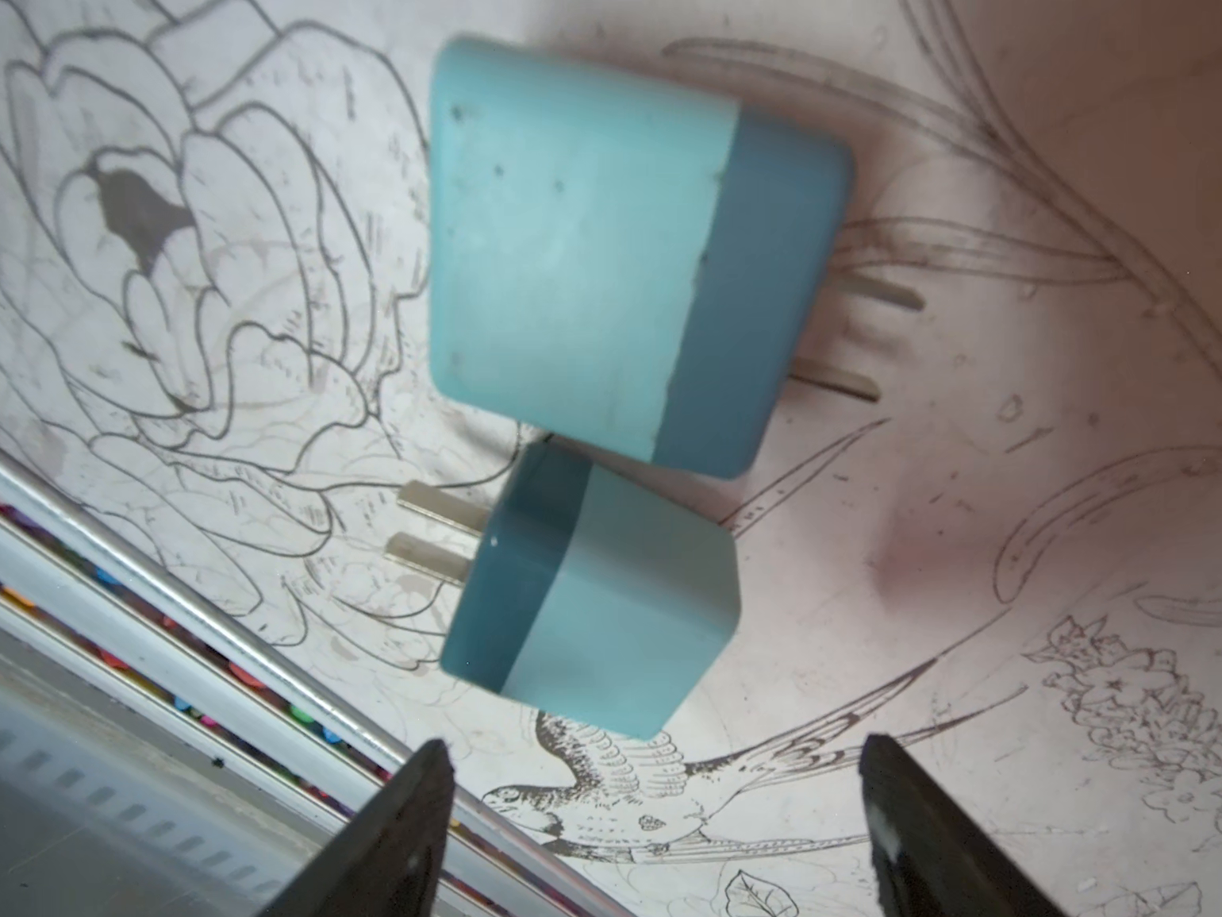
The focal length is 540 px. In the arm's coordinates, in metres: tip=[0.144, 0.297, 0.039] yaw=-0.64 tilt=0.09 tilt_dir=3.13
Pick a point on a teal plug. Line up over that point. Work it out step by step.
Teal plug: at (639, 213)
Spot straight below the gripper: (664, 729)
Gap right in the image ≈ -0.003 m
Gap up in the image ≈ 0.085 m
Image right, in the arm's axes = (cos(yaw), sin(yaw)) = (cos(-0.64), sin(-0.64)) = (0.802, -0.597)
Image up, in the arm's axes = (-sin(yaw), cos(yaw)) = (0.597, 0.802)
Move = gap right · image right + gap up · image up = -0.003 · (0.802, -0.597) + 0.085 · (0.597, 0.802) = (0.048, 0.070) m
Goal = tip + move = (0.144, 0.297) + (0.048, 0.070) = (0.192, 0.367) m
Distance to move = √(0.048² + 0.070²) = 0.085 m
Already lined up (within 0.02 m)? 0.085 ≥ 0.02, so no
